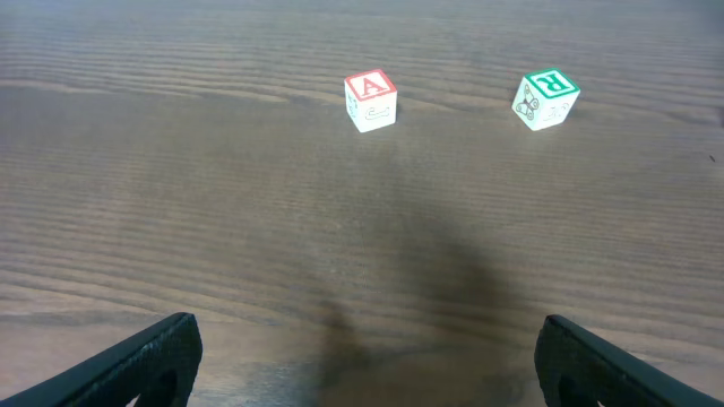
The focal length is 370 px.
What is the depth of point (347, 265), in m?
0.215
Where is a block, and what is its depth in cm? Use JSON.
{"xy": [549, 92], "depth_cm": 25.5}
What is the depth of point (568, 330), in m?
0.082
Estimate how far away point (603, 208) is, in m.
0.235
